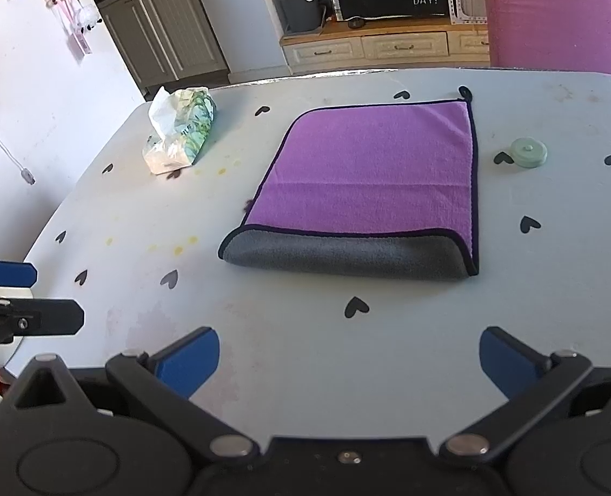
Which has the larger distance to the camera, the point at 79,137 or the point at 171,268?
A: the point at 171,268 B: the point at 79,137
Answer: B
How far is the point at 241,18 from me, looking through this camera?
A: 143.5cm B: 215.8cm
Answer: B
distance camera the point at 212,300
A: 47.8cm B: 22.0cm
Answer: A
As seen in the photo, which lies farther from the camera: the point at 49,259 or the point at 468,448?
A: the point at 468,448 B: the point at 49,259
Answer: B
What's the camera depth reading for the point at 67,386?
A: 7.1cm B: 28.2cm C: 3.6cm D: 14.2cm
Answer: A
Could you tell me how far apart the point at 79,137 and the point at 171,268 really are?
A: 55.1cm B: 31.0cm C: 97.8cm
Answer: C
